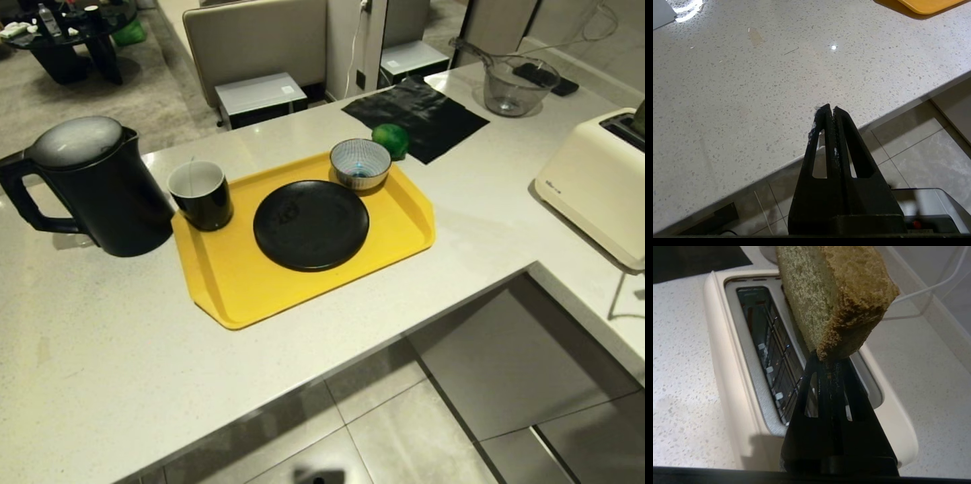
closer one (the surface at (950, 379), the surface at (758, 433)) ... the surface at (758, 433)
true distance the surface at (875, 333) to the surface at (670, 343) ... 0.372 m
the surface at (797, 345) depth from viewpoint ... 0.178 m
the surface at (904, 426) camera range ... 0.158 m
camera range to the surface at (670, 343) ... 0.316 m
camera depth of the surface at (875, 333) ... 0.450 m
